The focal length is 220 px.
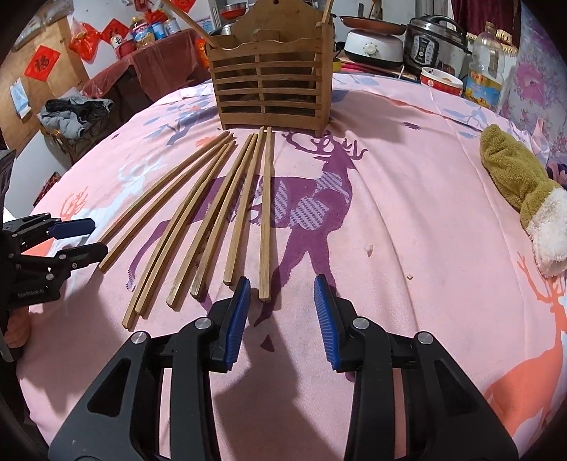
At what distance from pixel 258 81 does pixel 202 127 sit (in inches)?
4.68

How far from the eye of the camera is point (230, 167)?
8.14 inches

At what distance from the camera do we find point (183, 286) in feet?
0.42

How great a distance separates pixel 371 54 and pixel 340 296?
2.584ft

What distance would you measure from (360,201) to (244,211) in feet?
0.29

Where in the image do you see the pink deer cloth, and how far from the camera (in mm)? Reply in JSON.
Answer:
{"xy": [408, 220], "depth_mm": 143}

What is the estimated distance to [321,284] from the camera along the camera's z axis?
0.11 metres

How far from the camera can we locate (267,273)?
0.426 feet

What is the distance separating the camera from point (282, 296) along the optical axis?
122 mm

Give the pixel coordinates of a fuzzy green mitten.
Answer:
(521, 188)

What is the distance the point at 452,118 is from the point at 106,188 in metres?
0.57

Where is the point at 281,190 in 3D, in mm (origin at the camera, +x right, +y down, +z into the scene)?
(-2, -29, 177)

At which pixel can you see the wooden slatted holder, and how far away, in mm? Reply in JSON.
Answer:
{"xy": [271, 89], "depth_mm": 214}

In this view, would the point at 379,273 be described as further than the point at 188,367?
Yes

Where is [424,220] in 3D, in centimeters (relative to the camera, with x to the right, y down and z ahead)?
(10.7, -0.5, 14.2)

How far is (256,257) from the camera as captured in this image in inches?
5.51

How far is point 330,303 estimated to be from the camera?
88 mm

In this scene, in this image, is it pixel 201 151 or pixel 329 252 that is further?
pixel 201 151

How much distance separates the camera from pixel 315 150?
0.701 ft
